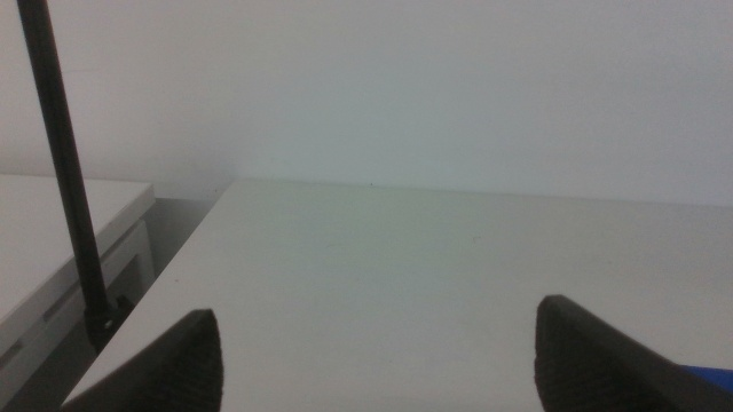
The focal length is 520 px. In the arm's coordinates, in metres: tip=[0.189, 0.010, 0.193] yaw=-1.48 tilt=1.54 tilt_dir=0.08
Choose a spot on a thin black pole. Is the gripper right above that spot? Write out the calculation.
Thin black pole: at (63, 172)
Going straight down, the gripper lands: below the image
Error right in the image: about -0.254 m
Error up in the image: about 0.324 m
Image right, in the arm's axes = (cos(yaw), sin(yaw)) = (cos(-1.48), sin(-1.48)) = (0.091, -0.996)
Image up, in the arm's axes = (-sin(yaw), cos(yaw)) = (0.996, 0.091)
Move = error right * image right + error up * image up = -0.254 * (0.091, -0.996) + 0.324 * (0.996, 0.091) = (0.300, 0.282) m
Target = tip + move = (0.189, 0.010) + (0.300, 0.282) = (0.489, 0.292) m
Distance to move = sqrt(0.300^2 + 0.282^2) = 0.412 m
Lined up (within 0.02 m)? 0.412 >= 0.02, so no
